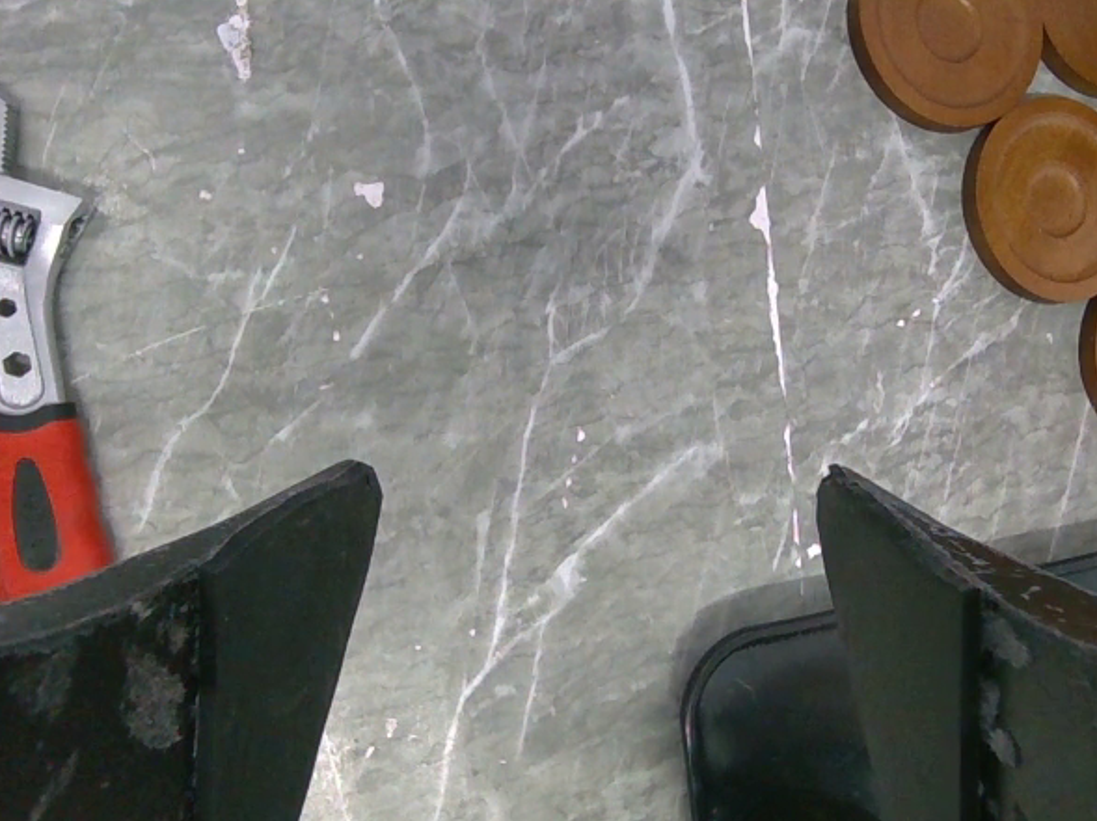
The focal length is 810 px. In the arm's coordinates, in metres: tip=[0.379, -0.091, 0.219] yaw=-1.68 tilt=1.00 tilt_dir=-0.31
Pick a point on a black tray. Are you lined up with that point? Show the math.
Black tray: pixel (773, 736)
Going straight down, the gripper lands at: (473, 462)
Offset right in the image ≈ 0.143 m
Offset up in the image ≈ -0.128 m
Image right, in the arm's axes = (cos(yaw), sin(yaw)) = (cos(-1.68), sin(-1.68)) = (-0.109, -0.994)
Image up, in the arm's axes = (-sin(yaw), cos(yaw)) = (0.994, -0.109)
Move = offset right * image right + offset up * image up = 0.143 * (-0.109, -0.994) + (-0.128) * (0.994, -0.109) = (-0.143, -0.128) m
Target = tip + move = (0.379, -0.091) + (-0.143, -0.128) = (0.236, -0.219) m
Distance to move = sqrt((-0.143)^2 + (-0.128)^2) = 0.192 m
Lined up (within 0.02 m)? 0.192 >= 0.02, so no
